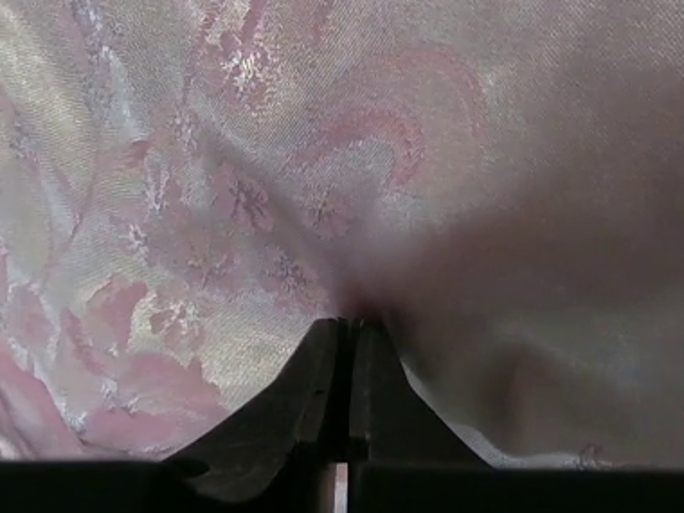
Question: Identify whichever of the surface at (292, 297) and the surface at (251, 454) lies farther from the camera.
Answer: The surface at (292, 297).

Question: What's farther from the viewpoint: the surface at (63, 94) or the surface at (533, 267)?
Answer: The surface at (63, 94).

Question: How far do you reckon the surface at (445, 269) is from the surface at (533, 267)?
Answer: ~16 millimeters.

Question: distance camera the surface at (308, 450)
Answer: ~82 millimeters.

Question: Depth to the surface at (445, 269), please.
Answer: ~122 millimeters.

